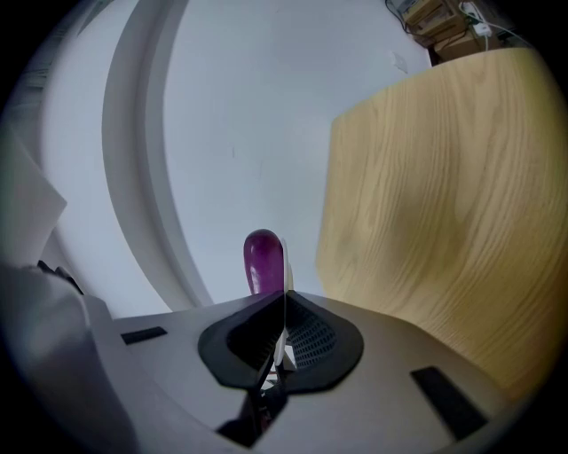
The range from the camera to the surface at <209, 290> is 0.679 m.
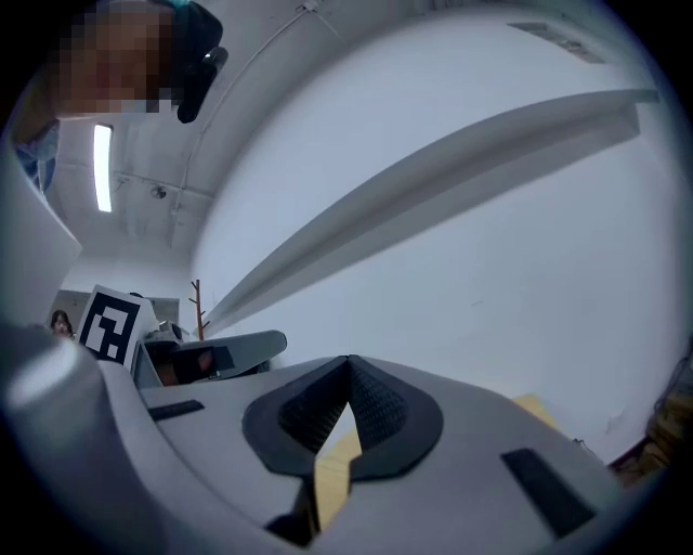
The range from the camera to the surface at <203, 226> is 1.930 m.
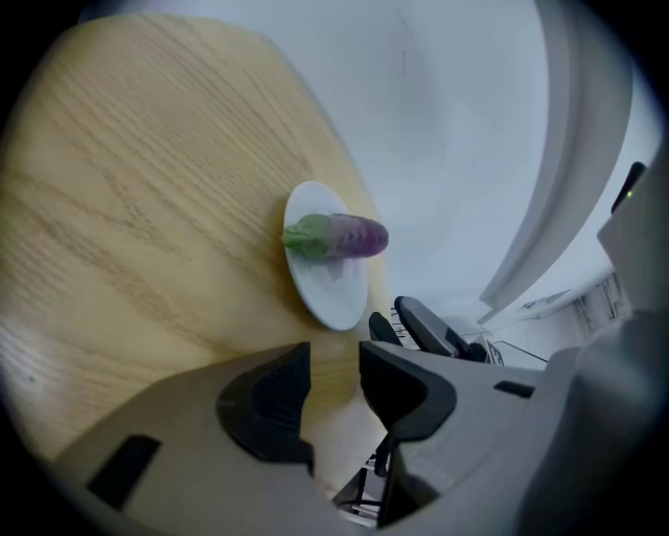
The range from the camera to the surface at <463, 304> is 1.261 m.
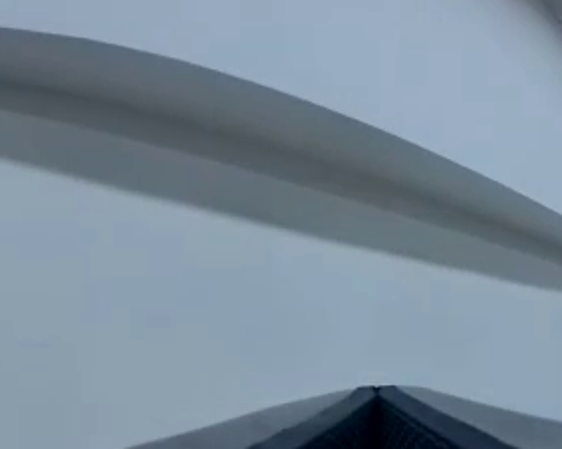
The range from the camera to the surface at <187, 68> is 0.479 m.
